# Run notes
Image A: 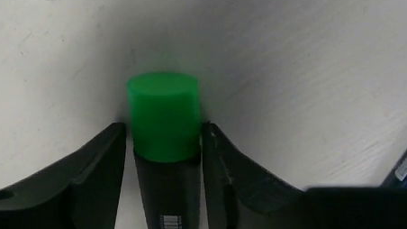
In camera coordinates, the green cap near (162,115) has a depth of 127 mm.
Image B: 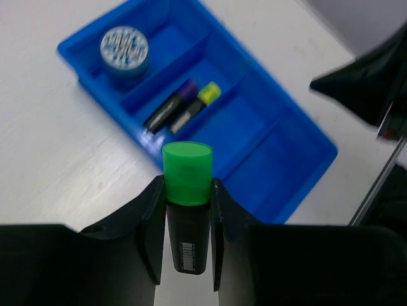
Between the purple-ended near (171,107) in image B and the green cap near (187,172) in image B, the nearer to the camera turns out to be the green cap.
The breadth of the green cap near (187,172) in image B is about 26 mm.
